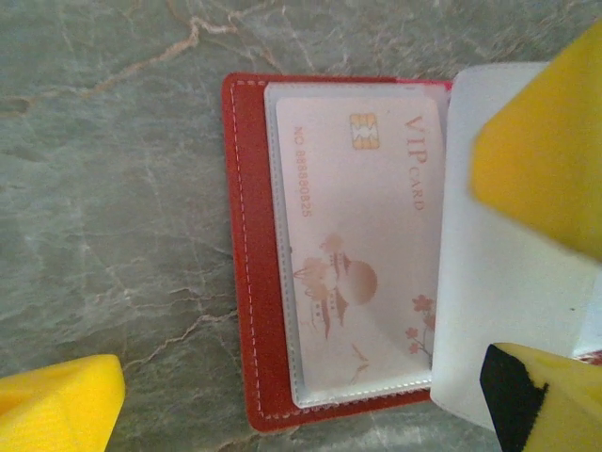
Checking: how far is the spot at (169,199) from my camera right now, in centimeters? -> 11.0cm.
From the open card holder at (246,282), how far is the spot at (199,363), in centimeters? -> 2.7cm.
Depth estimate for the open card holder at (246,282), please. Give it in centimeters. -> 10.8cm.
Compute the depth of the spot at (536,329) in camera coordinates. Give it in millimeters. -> 98mm.
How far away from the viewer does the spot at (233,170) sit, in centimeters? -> 11.0cm.
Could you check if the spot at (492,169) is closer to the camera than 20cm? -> Yes.
